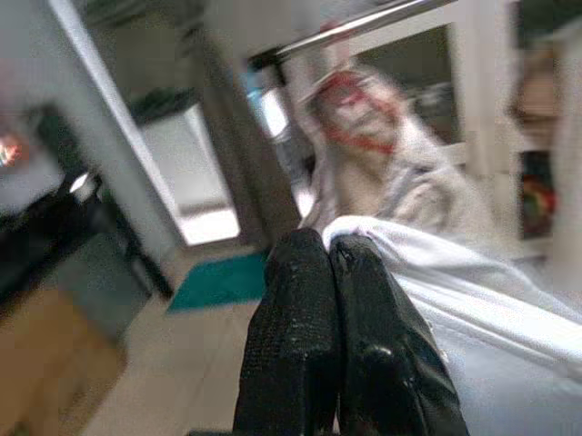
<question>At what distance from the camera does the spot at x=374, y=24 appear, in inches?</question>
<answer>18.8 in</answer>
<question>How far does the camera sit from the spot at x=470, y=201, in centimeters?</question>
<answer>45.9 cm</answer>
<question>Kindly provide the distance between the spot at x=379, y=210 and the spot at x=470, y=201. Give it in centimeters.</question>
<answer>11.1 cm</answer>
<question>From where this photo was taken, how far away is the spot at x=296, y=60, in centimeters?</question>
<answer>55.8 cm</answer>
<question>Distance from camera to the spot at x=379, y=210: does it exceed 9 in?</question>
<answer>Yes</answer>
